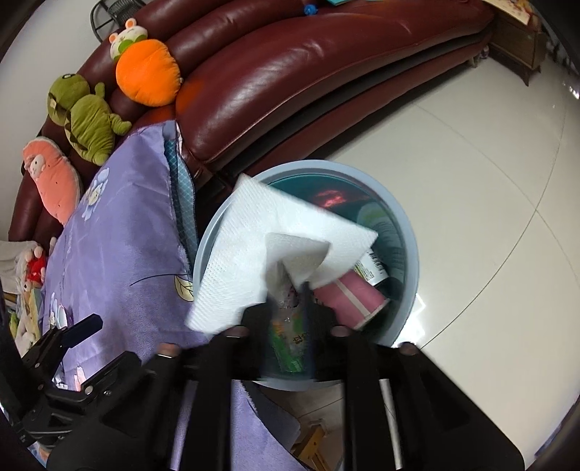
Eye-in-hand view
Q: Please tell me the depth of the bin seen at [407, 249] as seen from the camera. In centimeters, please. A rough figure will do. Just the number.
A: 16
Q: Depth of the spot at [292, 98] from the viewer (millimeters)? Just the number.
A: 444
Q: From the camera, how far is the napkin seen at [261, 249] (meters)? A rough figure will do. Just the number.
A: 0.13
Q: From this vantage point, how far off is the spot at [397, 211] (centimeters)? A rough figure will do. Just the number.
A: 18
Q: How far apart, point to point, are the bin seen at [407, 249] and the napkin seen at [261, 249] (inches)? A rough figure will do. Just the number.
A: 5
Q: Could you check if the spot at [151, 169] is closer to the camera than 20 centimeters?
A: No
